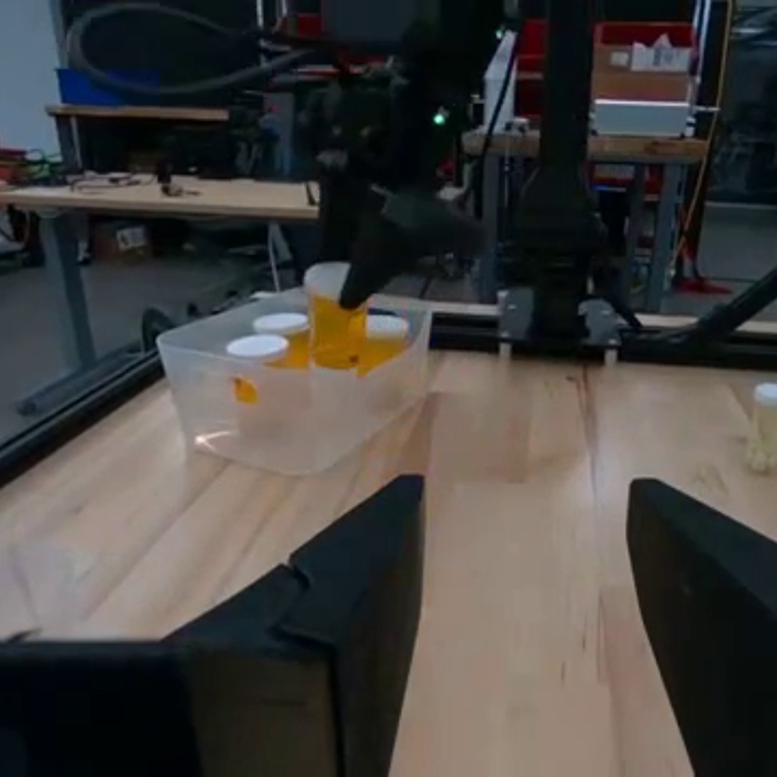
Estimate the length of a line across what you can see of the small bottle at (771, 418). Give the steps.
Actual size ≈ 6.5 cm
Endpoints: (765, 470), (776, 384)
Apparent size = √((776 - 765)² + (470 - 384)²) = 87 px
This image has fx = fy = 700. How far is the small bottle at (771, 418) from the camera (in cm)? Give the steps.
Depth = focal length × actual size / apparent size = 700 × 6.5 / 87 = 52.3 cm
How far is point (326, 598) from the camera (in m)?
0.068
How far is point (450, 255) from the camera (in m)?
0.452
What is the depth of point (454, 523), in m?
0.434
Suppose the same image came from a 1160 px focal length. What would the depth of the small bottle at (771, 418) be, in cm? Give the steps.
Depth = focal length × actual size / apparent size = 1160 × 6.5 / 87 = 86.7 cm
